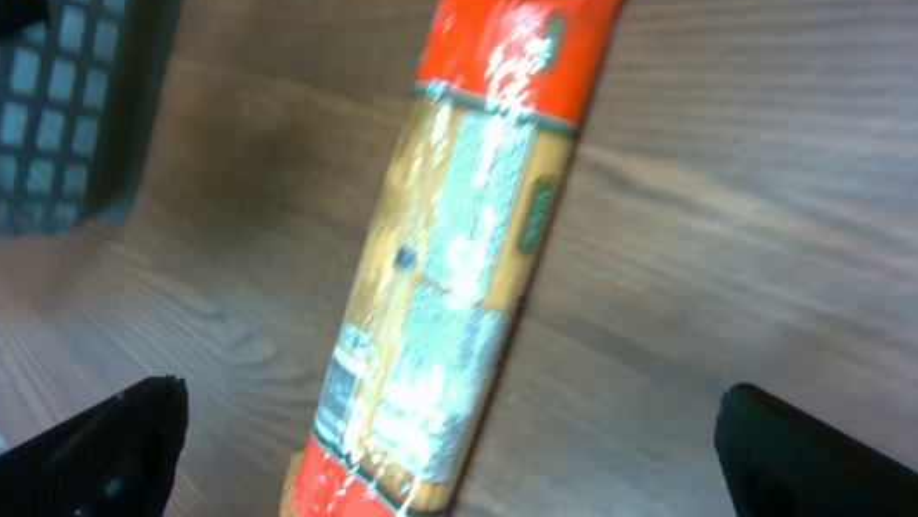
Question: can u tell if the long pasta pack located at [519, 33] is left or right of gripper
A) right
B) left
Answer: A

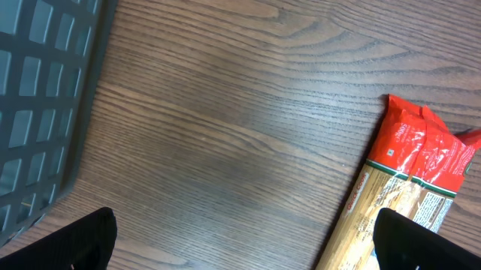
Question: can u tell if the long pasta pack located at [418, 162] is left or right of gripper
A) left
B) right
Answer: B

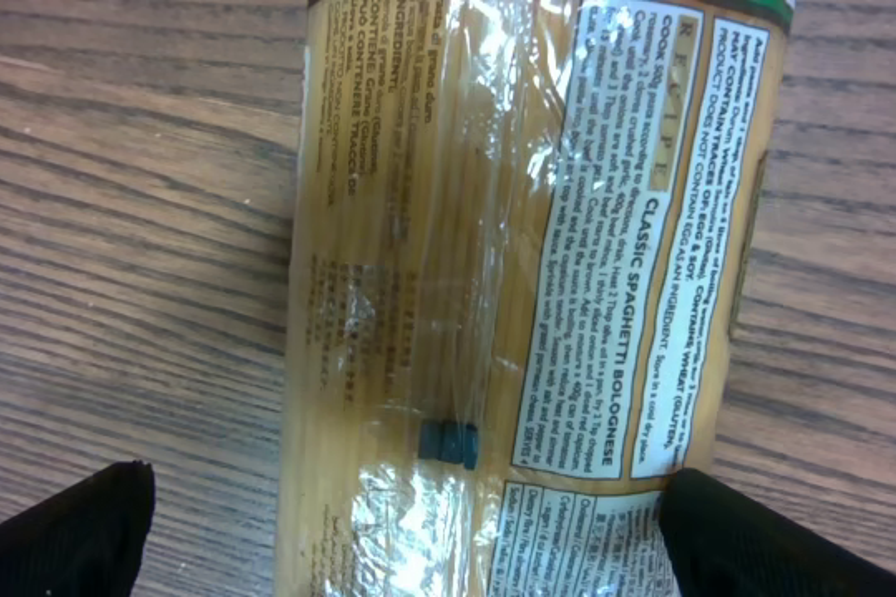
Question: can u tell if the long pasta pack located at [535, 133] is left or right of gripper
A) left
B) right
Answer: B

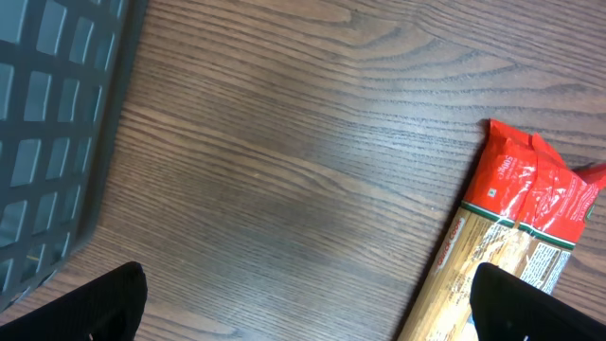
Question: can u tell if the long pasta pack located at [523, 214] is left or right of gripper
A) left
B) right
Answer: B

